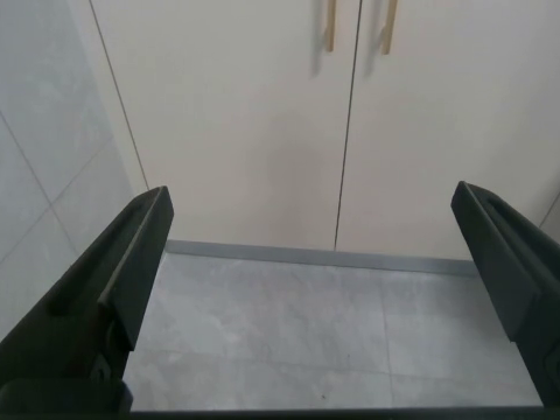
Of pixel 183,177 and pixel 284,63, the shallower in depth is pixel 284,63.
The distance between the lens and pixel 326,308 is 92.5 centimeters.
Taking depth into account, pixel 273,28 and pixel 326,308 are 63.3 centimeters apart.
